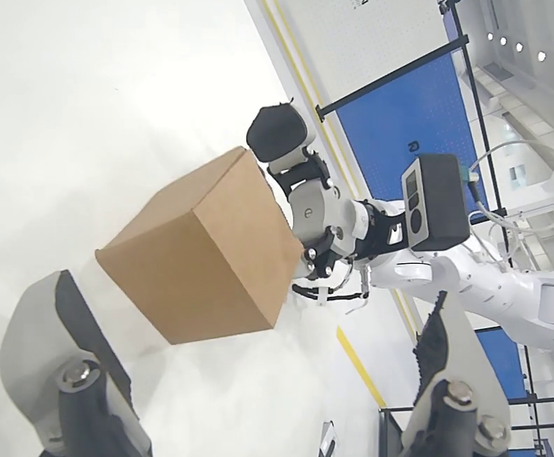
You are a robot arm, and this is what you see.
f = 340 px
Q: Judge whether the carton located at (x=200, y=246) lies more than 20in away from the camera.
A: No
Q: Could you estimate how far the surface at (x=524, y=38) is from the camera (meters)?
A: 5.770m
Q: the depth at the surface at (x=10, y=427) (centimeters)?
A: 12.7cm
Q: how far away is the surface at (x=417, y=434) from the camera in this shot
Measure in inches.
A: 2.7in
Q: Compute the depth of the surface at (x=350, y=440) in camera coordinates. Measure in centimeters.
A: 174.9cm
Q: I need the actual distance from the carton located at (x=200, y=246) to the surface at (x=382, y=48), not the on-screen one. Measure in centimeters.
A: 297.4cm
